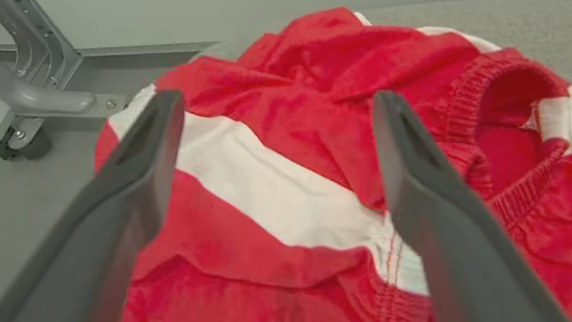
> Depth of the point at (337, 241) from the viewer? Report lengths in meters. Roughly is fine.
Around 0.18 meters.
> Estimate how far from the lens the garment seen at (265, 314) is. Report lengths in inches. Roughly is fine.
About 8 inches from the camera.
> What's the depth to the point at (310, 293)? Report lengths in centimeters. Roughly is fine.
That's 18 centimeters.
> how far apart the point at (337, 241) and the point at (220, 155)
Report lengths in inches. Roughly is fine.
Around 3 inches.
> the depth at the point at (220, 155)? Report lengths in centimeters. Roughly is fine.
Somewhere near 23 centimeters.
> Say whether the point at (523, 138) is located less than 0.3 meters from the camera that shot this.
Yes.
